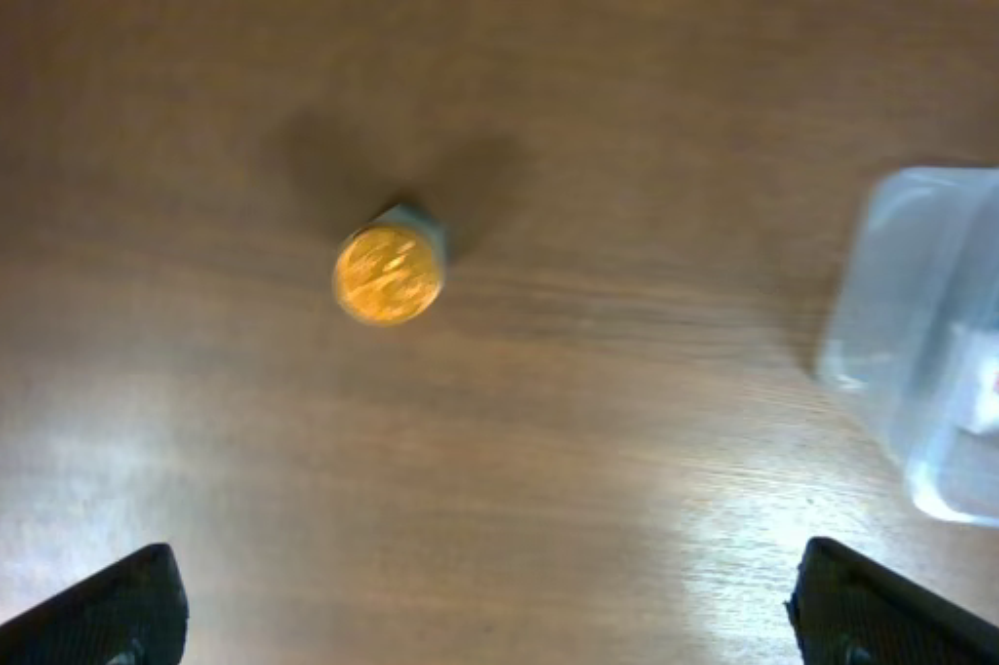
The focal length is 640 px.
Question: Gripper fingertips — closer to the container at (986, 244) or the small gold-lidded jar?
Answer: The small gold-lidded jar.

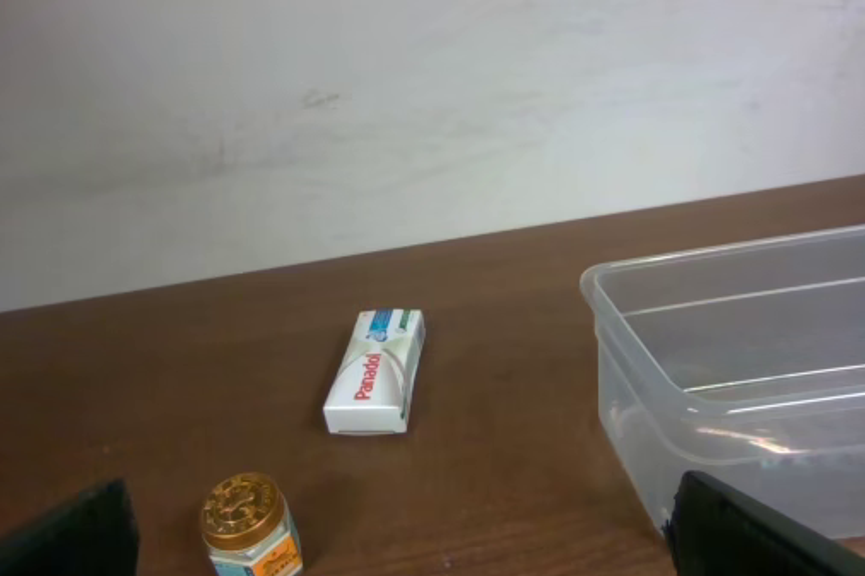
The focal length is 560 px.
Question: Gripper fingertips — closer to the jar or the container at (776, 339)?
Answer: The jar.

